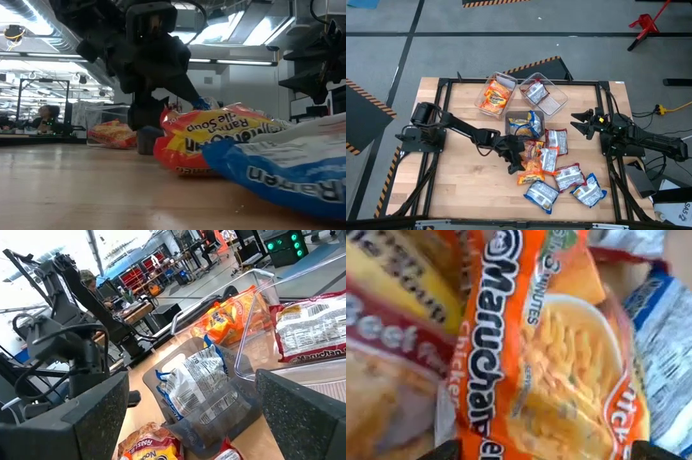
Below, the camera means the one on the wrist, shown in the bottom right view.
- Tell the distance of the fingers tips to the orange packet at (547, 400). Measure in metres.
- 0.018 metres
